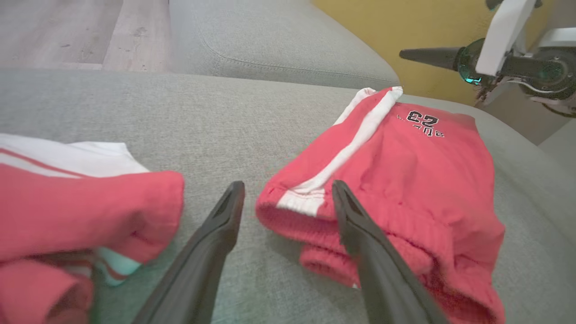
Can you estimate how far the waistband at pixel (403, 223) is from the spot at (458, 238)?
1.6 inches
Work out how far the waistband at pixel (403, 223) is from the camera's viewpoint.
4.1 inches
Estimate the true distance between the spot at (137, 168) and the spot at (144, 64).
40.1 inches
